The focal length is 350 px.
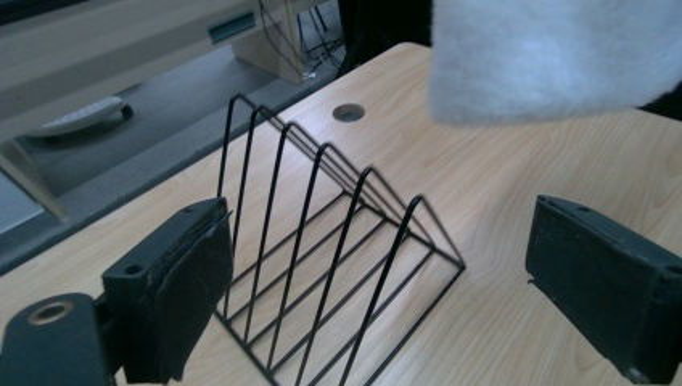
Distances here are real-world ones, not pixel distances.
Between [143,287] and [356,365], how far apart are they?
260mm

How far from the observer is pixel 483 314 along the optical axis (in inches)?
11.93

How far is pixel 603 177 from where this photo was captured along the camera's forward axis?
399mm

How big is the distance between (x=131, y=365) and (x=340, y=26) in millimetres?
2325

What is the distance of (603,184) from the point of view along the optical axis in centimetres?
39.3

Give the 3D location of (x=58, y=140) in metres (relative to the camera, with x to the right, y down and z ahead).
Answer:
(-1.292, -0.241, 1.581)

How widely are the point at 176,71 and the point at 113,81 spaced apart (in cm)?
85.5

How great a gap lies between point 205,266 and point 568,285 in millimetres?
83

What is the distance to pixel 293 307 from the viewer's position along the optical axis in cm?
32.2

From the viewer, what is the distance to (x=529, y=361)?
275 millimetres

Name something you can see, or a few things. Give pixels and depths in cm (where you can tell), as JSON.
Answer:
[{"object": "hat", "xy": [554, 55]}, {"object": "rack", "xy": [322, 242], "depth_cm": 36.9}]

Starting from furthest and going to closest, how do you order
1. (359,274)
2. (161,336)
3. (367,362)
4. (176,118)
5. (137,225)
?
(176,118) > (137,225) > (359,274) > (367,362) > (161,336)

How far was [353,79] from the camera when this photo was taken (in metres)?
0.597

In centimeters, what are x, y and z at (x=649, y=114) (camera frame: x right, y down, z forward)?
(41.7, -10.6, 47.0)

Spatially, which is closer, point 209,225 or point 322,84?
point 209,225

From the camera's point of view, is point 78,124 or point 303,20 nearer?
point 78,124

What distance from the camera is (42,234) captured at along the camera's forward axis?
1184 millimetres

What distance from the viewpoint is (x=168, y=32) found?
1234 mm
